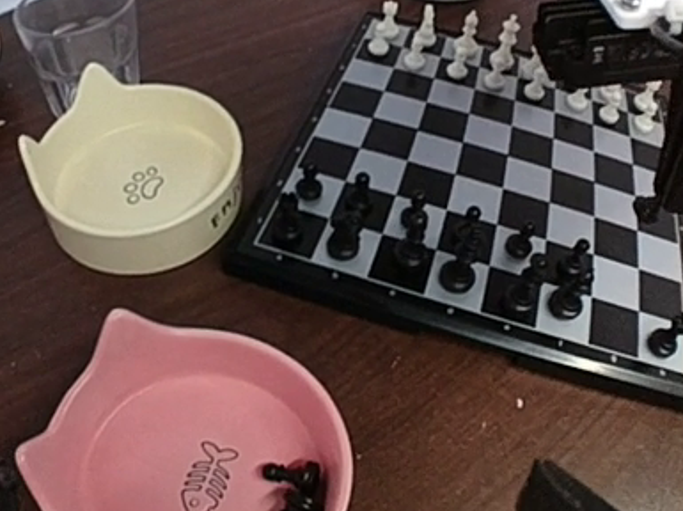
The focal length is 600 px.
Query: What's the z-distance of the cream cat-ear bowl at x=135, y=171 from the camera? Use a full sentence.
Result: In camera coordinates, the cream cat-ear bowl at x=135, y=171 has a depth of 0.373 m.
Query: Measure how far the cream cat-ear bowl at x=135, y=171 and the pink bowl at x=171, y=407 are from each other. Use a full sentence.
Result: A string stretched from the cream cat-ear bowl at x=135, y=171 to the pink bowl at x=171, y=407 would measure 0.160 m.
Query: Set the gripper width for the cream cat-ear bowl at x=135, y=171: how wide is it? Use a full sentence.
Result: Measured across, the cream cat-ear bowl at x=135, y=171 comes to 0.130 m.
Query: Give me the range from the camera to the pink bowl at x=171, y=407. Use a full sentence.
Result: The camera is separated from the pink bowl at x=171, y=407 by 0.268 m.
